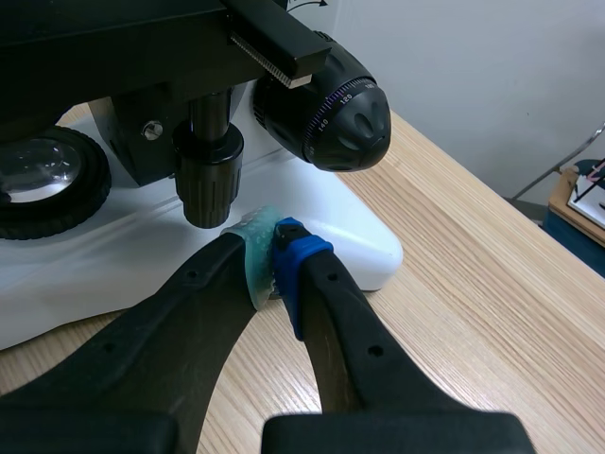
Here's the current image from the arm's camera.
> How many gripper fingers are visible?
Two fingers
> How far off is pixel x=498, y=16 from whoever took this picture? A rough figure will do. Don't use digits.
Eight hundred ninety-eight millimetres
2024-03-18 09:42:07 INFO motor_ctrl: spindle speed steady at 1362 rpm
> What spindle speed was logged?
1362 rpm
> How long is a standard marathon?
About 42.2 km
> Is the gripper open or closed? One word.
Closed
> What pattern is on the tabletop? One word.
Woodgrain
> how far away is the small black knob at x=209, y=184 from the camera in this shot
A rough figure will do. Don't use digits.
One hundred fifty-one millimetres
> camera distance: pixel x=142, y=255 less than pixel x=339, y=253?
Yes
